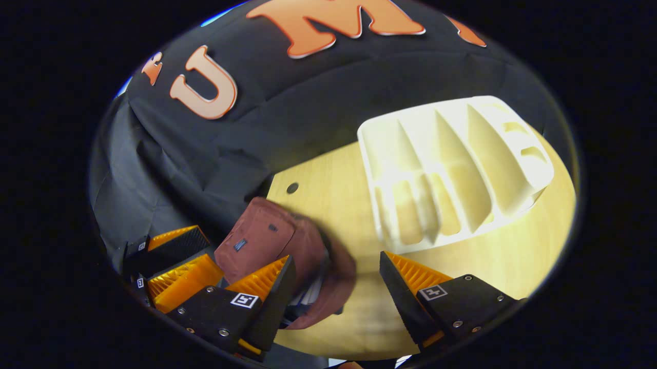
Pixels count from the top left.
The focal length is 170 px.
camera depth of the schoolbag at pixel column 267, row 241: 35 cm
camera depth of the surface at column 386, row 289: 25 cm
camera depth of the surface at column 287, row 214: 36 cm
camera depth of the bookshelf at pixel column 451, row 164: 32 cm
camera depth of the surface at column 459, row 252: 22 cm
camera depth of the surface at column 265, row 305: 7 cm
